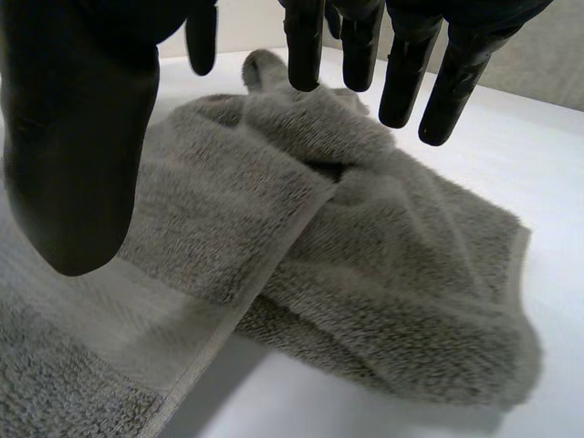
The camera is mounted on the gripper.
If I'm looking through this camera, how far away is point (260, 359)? roughly 6.9 inches
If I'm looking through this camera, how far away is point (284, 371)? roughly 6.7 inches
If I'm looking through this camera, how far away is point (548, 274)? roughly 10.1 inches
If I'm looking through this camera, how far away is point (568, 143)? roughly 18.4 inches
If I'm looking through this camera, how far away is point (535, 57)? roughly 23.7 inches
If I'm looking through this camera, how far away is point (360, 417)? roughly 6.2 inches
